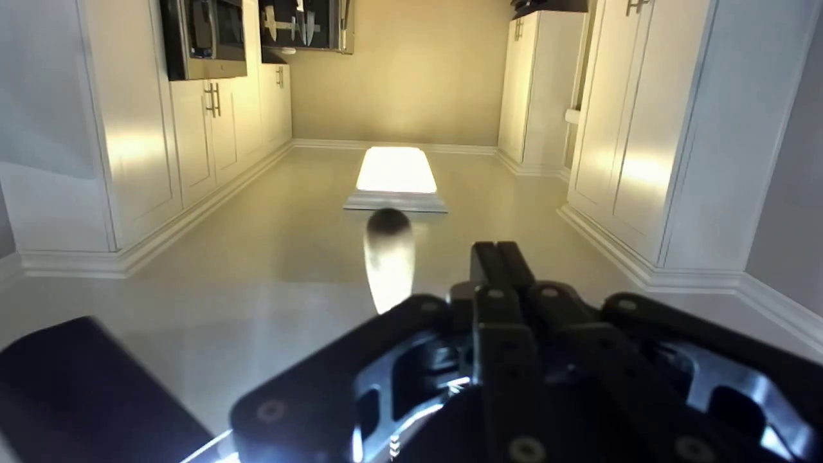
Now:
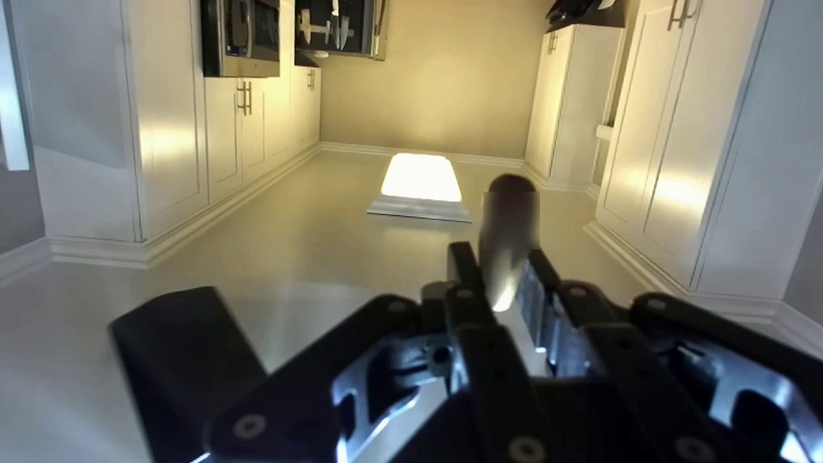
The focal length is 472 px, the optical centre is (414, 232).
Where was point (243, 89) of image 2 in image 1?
[210, 90]
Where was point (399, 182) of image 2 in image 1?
[374, 176]
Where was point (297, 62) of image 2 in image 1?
[264, 59]
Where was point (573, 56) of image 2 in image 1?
[539, 42]
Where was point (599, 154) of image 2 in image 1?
[569, 137]
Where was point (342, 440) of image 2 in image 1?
on the gripper
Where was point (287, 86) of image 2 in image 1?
[256, 85]
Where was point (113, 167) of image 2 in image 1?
[82, 178]
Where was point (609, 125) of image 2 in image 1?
[577, 108]
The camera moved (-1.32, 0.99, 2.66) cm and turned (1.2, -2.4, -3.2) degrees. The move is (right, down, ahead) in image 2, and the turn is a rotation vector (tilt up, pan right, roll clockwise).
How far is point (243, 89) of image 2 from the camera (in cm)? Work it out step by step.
Same point in image 1: (210, 90)
Lens distortion: small
Without the rotation = (210, 90) rotated by (-1.2, 2.4, 3.2) degrees = (242, 93)
Parallax in y = 93 - 89 = 4 px, too small to triangulate
Depth by eye ≈ 218.3 cm
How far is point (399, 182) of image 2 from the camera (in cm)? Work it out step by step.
Same point in image 1: (374, 176)
Lens distortion: small
Without the rotation = (374, 176) rotated by (-1.2, 2.4, 3.2) degrees = (397, 185)
Parallax in y = 185 - 182 = 3 px, too small to triangulate
Depth by eye ≈ 268.1 cm
